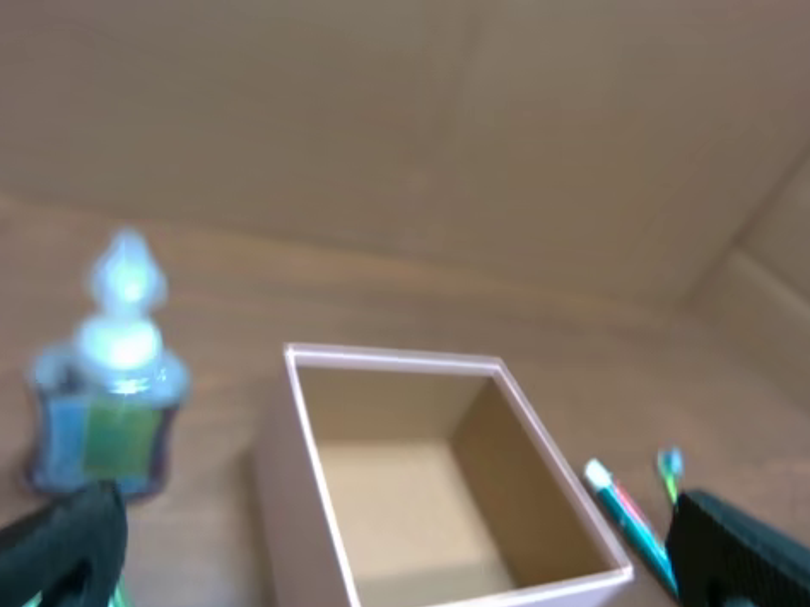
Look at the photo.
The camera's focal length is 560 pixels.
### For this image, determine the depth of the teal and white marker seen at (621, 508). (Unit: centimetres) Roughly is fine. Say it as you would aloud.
Fifty-two centimetres

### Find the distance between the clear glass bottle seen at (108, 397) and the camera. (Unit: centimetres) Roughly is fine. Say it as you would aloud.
Thirty centimetres

